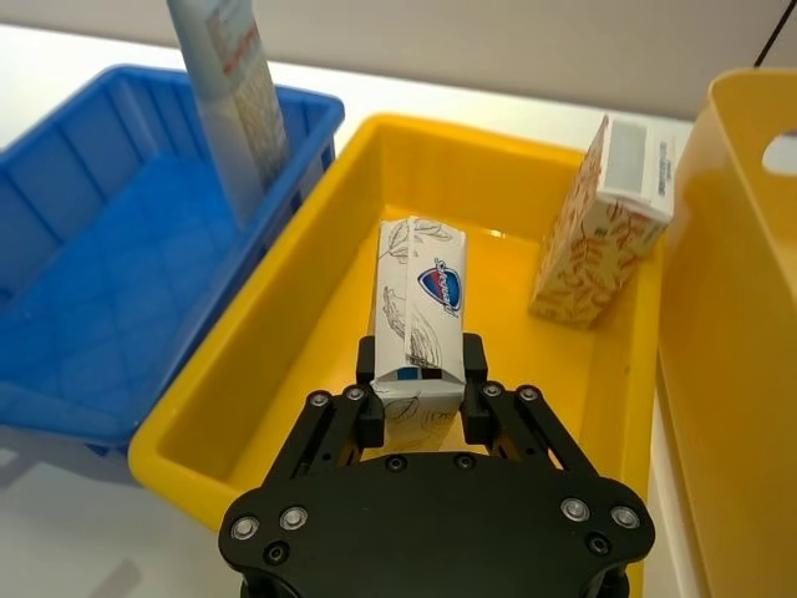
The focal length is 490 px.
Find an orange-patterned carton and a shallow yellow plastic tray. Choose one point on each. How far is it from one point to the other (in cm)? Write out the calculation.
Orange-patterned carton: pixel (600, 231), depth ≈ 21.7 cm
Shallow yellow plastic tray: pixel (235, 396), depth ≈ 21.3 cm
Gap across the image ≈ 17.7 cm
Depth gap = 21.7 - 21.3 = 0.4 cm
Total distance = √(gap across the image² + depth gap²) = √(17.7² + 0.4²) = 17.7 cm
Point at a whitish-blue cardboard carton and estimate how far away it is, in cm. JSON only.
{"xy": [421, 319], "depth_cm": 15.1}
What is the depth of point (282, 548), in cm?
10.1
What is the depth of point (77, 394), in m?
0.26
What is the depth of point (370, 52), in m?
0.41
